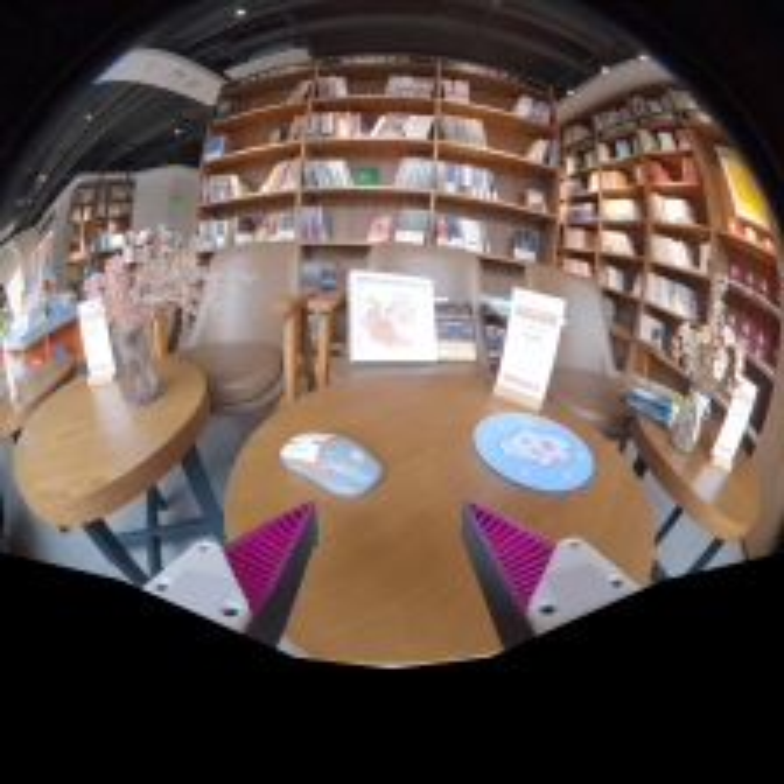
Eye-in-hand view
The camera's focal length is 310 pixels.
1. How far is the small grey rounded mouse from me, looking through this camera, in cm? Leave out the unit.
33.5
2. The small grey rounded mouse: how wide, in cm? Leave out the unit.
6.3
